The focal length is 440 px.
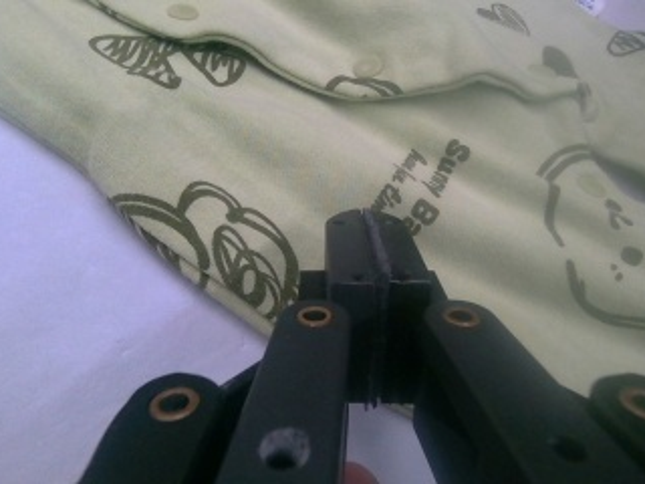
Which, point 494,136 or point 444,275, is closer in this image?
point 444,275

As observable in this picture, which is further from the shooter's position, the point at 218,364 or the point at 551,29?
the point at 551,29

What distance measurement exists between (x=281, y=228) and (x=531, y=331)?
6.4 cm

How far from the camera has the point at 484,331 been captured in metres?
0.068

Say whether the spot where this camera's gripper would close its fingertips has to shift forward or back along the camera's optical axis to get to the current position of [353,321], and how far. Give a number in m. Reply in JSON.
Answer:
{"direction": "back", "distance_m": 0.035}

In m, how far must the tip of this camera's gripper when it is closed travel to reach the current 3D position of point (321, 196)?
0.017

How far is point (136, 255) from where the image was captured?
10.1cm

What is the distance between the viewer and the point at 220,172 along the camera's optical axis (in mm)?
112

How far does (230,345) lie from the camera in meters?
0.097

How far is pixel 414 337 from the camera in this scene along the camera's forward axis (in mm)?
77

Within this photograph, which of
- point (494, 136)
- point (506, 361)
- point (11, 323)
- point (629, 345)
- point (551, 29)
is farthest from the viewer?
point (551, 29)

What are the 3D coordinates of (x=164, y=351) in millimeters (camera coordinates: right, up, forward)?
(-34, -23, 93)

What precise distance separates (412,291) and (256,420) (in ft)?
0.119

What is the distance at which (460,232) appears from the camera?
0.390 feet

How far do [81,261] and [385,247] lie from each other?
0.067 meters

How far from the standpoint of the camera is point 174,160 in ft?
0.356

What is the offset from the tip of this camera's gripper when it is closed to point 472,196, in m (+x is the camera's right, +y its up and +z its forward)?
(0.034, 0.015, 0.012)

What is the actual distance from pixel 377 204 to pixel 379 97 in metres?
0.038

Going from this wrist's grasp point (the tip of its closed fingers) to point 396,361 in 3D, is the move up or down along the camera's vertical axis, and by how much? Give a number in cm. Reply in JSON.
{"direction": "down", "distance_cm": 2.0}

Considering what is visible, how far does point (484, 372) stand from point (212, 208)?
73 millimetres

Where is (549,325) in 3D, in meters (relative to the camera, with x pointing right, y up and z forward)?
(0.057, -0.021, 0.110)

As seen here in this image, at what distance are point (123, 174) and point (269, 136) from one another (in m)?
0.039

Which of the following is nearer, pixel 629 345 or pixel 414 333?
pixel 414 333

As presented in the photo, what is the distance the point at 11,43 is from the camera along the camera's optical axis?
0.114 m

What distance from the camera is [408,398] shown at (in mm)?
82

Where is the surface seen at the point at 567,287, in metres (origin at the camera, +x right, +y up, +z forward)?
(0.065, -0.012, 0.116)

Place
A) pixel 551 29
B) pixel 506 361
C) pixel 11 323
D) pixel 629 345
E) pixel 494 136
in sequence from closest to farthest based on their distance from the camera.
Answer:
pixel 506 361
pixel 11 323
pixel 629 345
pixel 494 136
pixel 551 29
